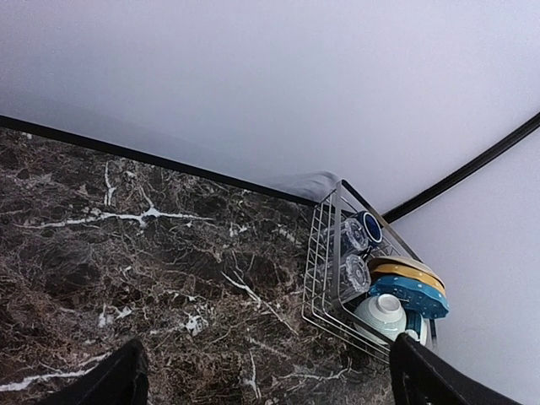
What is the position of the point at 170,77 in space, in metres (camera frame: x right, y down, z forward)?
(-0.120, -0.165, 0.341)

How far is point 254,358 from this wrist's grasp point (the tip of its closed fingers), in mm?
324

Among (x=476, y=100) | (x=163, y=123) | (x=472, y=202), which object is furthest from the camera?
(x=472, y=202)

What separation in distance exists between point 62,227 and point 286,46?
14.08 inches

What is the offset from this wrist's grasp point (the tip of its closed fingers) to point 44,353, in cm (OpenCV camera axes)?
(-22.2, 9.7, 11.3)

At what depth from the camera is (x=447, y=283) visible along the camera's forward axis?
75.8cm

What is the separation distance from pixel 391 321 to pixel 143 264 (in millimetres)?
429

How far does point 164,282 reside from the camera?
34.6 cm

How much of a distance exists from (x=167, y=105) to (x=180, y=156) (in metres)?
0.117

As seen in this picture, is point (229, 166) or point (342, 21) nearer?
point (342, 21)

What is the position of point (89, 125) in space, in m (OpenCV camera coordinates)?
(-0.258, -0.116, 0.366)

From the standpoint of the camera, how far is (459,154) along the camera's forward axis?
0.691m

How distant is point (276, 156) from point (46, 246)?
412 millimetres

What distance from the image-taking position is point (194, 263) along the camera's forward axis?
0.391 m

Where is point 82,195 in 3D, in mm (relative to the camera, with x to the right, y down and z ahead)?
(-232, -11, 323)

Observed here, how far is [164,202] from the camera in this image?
41.0 cm

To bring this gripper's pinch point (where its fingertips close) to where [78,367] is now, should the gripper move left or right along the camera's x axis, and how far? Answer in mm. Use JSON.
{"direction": "left", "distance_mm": 192}

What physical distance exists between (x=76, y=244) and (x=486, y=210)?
0.993m

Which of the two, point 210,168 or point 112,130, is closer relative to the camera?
point 112,130

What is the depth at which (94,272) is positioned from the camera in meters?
0.290

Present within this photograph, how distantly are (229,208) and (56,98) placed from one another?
1.077 feet

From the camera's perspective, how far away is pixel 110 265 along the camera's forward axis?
1.011 ft

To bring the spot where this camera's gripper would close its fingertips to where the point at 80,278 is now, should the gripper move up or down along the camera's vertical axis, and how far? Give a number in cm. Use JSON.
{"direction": "down", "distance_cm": 3.0}

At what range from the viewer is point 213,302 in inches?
14.89

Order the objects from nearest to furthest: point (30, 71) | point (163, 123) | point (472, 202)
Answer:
point (30, 71)
point (163, 123)
point (472, 202)

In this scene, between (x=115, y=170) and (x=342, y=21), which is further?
(x=115, y=170)

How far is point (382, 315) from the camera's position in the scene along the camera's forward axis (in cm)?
47.0
